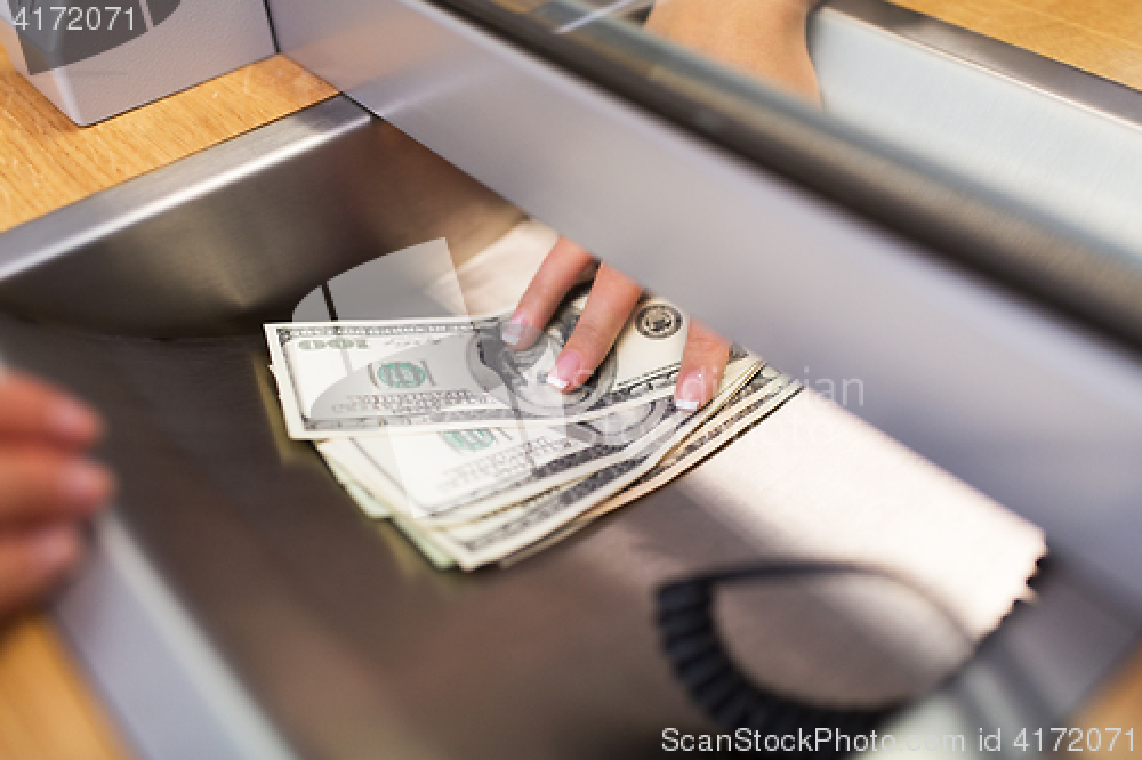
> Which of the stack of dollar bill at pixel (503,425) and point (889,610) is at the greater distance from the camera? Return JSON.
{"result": "stack of dollar bill at pixel (503,425)"}
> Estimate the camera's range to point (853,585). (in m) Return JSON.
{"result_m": 0.307}
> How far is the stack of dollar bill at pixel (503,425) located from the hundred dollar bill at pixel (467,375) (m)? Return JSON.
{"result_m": 0.025}
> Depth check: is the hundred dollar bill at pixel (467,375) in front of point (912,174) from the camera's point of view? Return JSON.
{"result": false}
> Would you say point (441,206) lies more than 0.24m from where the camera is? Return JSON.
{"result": true}
